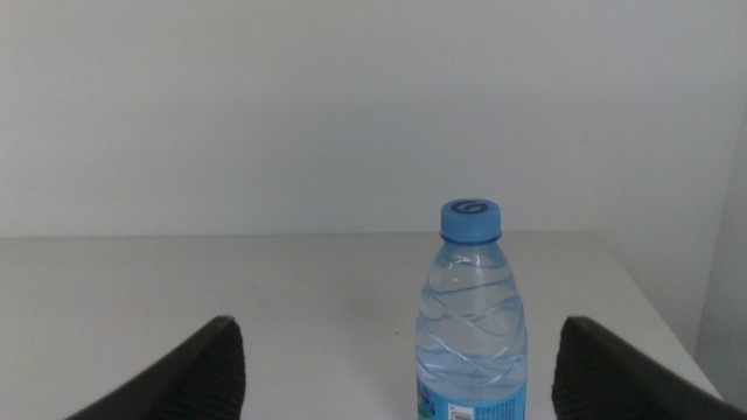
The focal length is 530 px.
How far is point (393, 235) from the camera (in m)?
0.670
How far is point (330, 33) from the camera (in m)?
0.585
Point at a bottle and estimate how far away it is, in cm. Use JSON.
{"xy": [470, 330], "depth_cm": 27.7}
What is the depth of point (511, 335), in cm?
28.2
